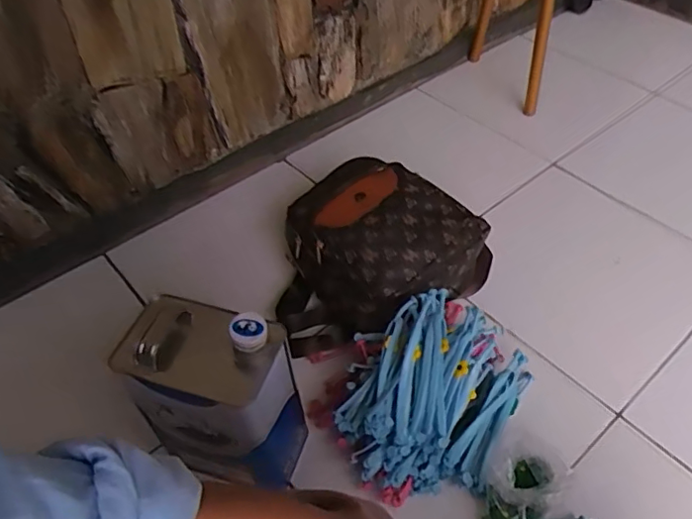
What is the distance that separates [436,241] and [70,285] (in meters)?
0.609

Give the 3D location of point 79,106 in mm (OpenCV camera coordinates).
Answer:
(-393, -226, 855)

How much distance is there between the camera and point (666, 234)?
997 mm

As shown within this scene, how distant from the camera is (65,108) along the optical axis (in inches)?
33.29

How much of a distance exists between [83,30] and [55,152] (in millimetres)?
186

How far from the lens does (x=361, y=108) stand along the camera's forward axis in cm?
122.2

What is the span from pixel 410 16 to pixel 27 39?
2.360 feet

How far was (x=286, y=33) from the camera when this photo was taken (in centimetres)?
102.1

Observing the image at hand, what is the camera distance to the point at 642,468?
70.9 cm

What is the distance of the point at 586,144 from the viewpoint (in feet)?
3.772

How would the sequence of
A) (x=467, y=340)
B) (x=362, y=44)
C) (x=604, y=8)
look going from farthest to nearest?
(x=604, y=8) → (x=362, y=44) → (x=467, y=340)

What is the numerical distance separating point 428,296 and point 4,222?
0.638 metres

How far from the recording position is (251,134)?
1088 millimetres

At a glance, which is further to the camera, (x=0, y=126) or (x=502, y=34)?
(x=502, y=34)

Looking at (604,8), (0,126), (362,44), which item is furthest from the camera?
(604,8)

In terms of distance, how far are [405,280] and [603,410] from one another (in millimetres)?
332

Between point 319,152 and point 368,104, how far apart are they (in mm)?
177

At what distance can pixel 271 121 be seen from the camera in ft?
3.604

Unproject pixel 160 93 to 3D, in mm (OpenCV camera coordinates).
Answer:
(-291, -261, 906)

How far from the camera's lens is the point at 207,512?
0.288 meters

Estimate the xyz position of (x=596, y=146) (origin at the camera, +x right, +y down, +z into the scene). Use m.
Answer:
(0.514, -0.233, 1.137)

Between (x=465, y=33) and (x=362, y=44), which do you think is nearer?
(x=362, y=44)

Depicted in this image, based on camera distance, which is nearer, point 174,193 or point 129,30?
point 129,30
